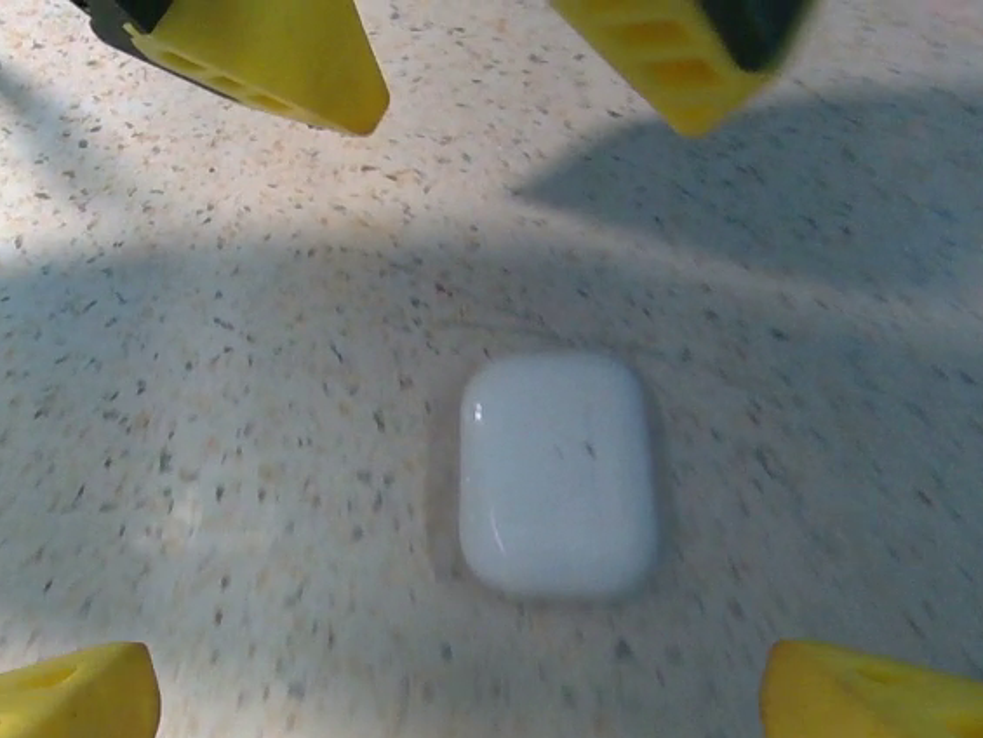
the charging case aperture needed - 1.8 in.
